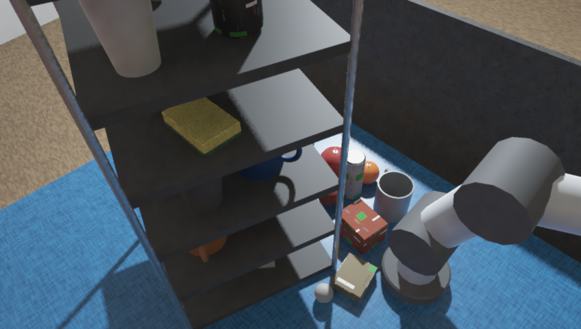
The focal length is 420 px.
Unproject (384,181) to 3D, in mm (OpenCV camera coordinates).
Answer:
(228, 43, 1014)

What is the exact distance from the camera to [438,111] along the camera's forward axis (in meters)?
1.18

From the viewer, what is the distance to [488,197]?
567 millimetres

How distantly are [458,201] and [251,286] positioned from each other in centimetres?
47.8

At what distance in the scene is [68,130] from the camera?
2.45 metres

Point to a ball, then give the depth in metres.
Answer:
(323, 293), 0.852 metres

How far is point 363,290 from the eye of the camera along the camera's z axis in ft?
2.83

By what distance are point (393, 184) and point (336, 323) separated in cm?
36.5

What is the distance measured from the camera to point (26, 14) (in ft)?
1.11

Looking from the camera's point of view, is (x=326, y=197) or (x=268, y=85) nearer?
(x=268, y=85)

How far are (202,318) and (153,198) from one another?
402 millimetres

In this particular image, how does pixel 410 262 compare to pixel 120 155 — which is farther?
pixel 410 262

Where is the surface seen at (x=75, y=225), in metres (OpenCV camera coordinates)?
(-0.535, 0.152, 1.032)

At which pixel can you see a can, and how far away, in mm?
[354,174], 987 mm

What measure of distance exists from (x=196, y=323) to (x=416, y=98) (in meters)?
0.84

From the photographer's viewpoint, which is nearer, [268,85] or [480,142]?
[268,85]

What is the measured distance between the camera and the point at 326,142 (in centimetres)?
120.8

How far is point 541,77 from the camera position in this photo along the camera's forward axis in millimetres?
915

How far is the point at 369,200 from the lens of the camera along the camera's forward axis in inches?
41.66

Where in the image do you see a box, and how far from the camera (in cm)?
[353, 277], 88.3 cm
